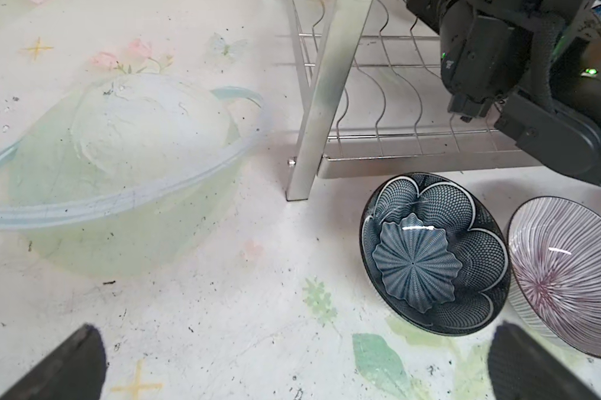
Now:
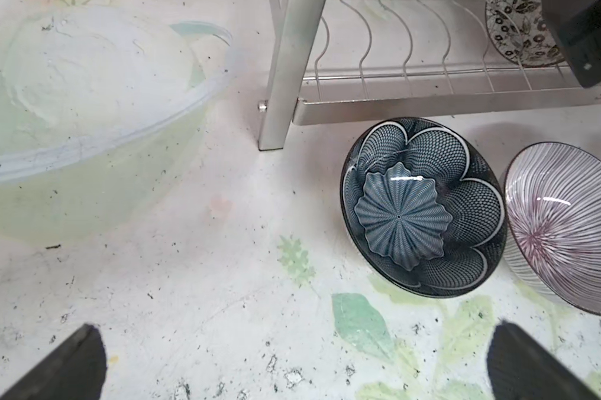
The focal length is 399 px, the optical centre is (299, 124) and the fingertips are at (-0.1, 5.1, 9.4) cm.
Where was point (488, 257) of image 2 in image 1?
[494, 301]
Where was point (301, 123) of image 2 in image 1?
[325, 176]
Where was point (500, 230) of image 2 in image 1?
[504, 276]
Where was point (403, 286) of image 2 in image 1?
[417, 325]
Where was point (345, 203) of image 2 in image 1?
[364, 249]
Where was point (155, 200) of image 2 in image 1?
[196, 243]
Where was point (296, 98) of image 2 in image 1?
[320, 154]
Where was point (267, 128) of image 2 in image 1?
[295, 181]
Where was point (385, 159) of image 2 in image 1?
[399, 210]
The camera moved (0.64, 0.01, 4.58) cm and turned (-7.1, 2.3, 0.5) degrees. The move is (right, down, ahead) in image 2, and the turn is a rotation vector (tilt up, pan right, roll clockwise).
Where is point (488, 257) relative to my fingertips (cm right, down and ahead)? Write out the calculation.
Match in image 1: (494, 301)
Lens distortion: small
Corrected for the turn = (494, 301) rotated by (7.1, -2.3, -0.5) degrees = (468, 241)
Parallax in x = 468 - 488 = -20 px
Pixels from centre = 468 - 299 = 169 px
Depth = (focal length * move right - pixels from centre * move ahead) / parallax = (399 * 0.64 - 169 * 4.58) / (-20) = (255.36 - 774.02) / (-20) = -518.66 / (-20) = 25.9 cm
Right of the camera: about 12.3 cm
Down from the camera: about 8.2 cm
From the fingertips = (right, down, depth) - fingertips = (12.3, 8.2, 25.9) - (-0.1, 5.1, 9.4) = (12.4, 3.1, 16.5) cm
Would the fingertips close on that exact spot? no
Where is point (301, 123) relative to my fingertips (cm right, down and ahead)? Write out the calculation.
Match in image 1: (325, 176)
Lens distortion: small
Corrected for the turn = (325, 176) rotated by (7.1, -2.3, -0.5) degrees = (309, 126)
Parallax in x = 309 - 301 = 8 px, too small to triangulate
Estimated depth: about 29.1 cm
Right of the camera = (x - centre x) * depth / focal length = (301 - 299) * 29.1 / 399 = 0.1 cm
Down from the camera = (y - centre y) * depth / focal length = (123 - 124) * 29.1 / 399 = -0.1 cm
From the fingertips = (right, down, depth) - fingertips = (0.1, -0.1, 29.1) - (-0.1, 5.1, 9.4) = (0.2, -5.2, 19.7) cm
Would the fingertips close on that exact spot? no
